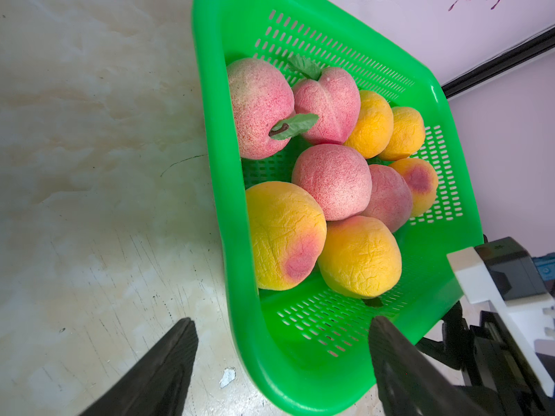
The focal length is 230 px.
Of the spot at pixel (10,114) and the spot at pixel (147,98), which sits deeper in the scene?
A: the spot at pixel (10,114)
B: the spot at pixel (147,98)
B: the spot at pixel (147,98)
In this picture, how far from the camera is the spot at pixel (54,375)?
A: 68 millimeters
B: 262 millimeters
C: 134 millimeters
C: 134 millimeters
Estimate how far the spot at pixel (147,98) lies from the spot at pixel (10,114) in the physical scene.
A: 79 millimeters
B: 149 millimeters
A: 79 millimeters
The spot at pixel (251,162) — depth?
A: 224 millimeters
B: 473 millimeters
A: 224 millimeters
